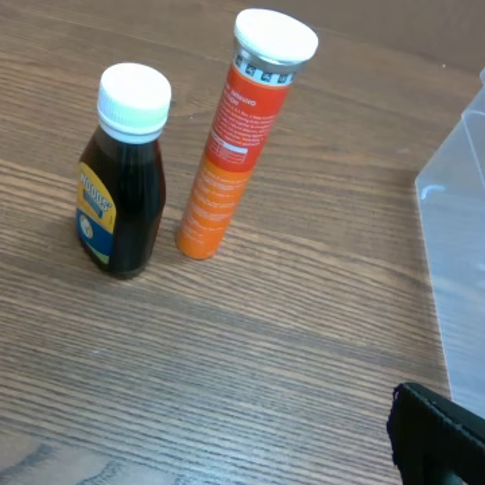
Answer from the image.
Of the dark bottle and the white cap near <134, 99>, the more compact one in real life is the white cap.
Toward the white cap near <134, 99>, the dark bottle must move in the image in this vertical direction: up.
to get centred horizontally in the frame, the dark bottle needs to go right.
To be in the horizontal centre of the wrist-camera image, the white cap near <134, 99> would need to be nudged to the right.
